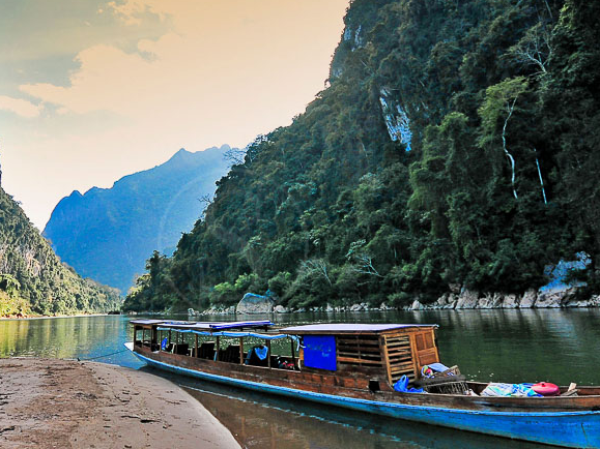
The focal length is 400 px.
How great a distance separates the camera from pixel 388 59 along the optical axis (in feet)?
215

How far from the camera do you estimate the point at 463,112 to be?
167 feet

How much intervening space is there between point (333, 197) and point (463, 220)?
32.4 metres

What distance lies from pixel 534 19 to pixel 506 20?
10.9 ft

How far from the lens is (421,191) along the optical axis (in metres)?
49.1

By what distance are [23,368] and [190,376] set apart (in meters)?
6.56

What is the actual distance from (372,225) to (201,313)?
1546 inches

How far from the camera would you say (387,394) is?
9.03 meters

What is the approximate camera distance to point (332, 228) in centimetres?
6533

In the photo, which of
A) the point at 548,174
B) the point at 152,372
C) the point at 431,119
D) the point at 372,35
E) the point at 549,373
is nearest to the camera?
the point at 549,373

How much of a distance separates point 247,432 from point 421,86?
60471 millimetres

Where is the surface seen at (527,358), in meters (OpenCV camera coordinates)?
(7.55, 4.65, 14.91)

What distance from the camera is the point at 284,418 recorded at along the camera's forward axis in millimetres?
9530

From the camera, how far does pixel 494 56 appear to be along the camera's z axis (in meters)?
50.7

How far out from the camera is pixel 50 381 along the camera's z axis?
11.1 meters

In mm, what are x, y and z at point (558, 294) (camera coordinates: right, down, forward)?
(20690, 5955, 36778)

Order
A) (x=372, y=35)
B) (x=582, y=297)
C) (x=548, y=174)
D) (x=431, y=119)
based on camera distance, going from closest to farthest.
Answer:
(x=582, y=297) → (x=548, y=174) → (x=431, y=119) → (x=372, y=35)

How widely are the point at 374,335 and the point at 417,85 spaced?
58.5 m

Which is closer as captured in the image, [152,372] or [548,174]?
[152,372]

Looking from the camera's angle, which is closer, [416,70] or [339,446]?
[339,446]

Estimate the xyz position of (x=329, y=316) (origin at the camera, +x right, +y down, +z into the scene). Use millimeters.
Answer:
(2912, 10752, 46814)

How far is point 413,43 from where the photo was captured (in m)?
65.8

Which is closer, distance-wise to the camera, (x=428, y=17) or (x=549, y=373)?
(x=549, y=373)
